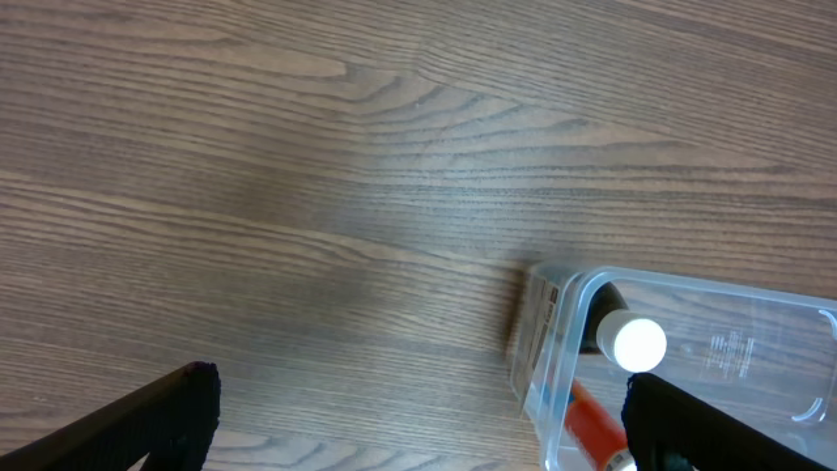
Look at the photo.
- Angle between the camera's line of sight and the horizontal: 82°
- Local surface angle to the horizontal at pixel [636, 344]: 2°
